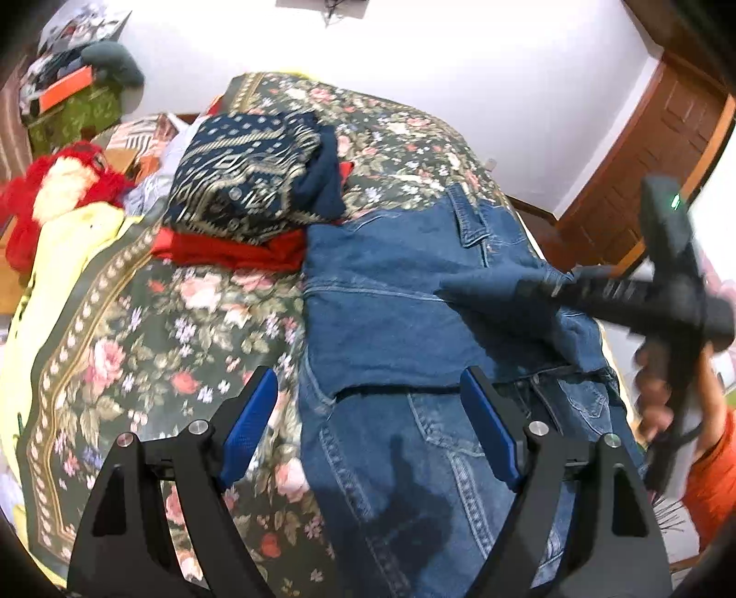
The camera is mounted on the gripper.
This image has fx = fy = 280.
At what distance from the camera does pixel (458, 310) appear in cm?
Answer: 29.3 centimeters
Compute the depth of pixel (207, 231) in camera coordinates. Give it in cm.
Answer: 26.6 centimeters
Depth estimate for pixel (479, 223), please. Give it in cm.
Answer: 38.2 centimeters
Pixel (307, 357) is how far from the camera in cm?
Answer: 22.4 centimeters
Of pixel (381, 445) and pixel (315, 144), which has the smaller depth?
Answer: pixel (381, 445)
